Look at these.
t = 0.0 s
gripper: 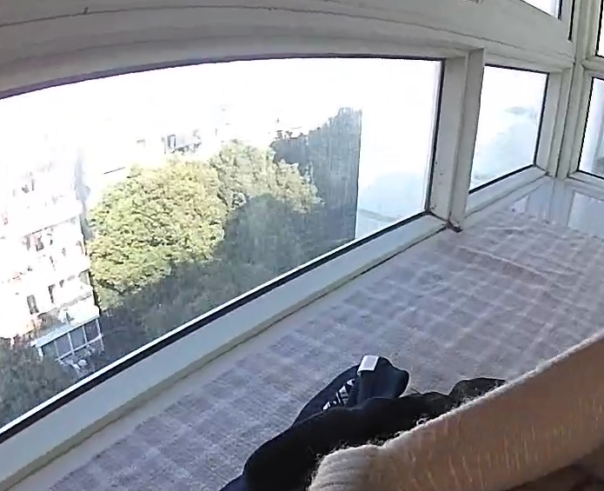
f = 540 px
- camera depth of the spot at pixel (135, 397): 0.473 m.
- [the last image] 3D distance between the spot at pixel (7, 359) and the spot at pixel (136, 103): 0.248 m.
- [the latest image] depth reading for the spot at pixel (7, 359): 0.399 m.
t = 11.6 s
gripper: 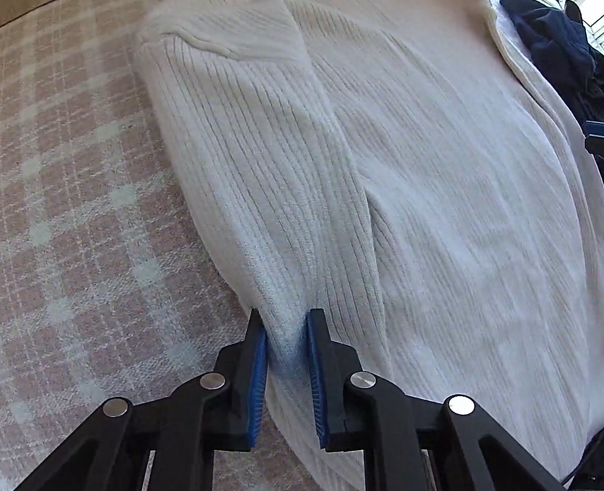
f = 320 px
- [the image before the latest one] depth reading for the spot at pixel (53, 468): 0.393 m.
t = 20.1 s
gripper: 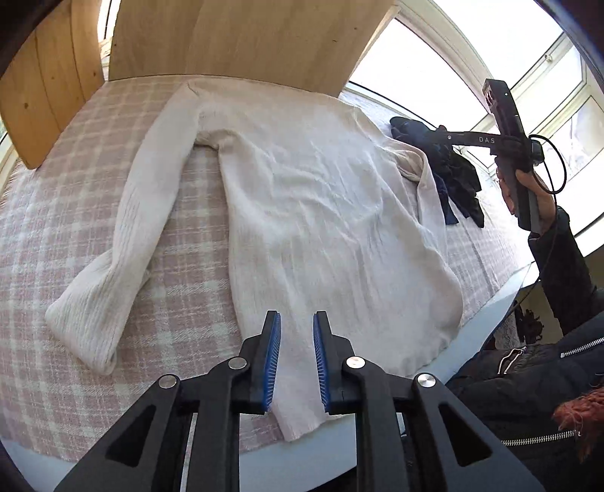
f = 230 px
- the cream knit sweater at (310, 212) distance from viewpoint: 0.249 m.
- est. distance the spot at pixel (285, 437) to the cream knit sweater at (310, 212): 0.224 m.
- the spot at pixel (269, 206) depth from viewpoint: 0.230 m.
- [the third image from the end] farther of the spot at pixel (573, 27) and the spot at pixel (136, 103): The spot at pixel (573, 27).
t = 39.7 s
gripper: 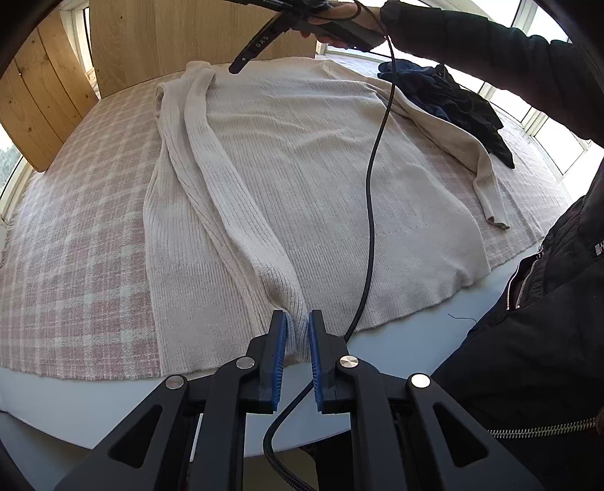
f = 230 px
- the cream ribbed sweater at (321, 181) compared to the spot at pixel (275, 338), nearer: The spot at pixel (275, 338).
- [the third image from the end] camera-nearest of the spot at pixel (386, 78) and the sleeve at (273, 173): The sleeve at (273, 173).
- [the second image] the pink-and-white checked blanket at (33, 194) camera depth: 0.138 m.
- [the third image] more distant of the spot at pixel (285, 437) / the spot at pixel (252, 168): The spot at pixel (252, 168).
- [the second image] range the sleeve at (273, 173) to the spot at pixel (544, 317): 0.232 m.
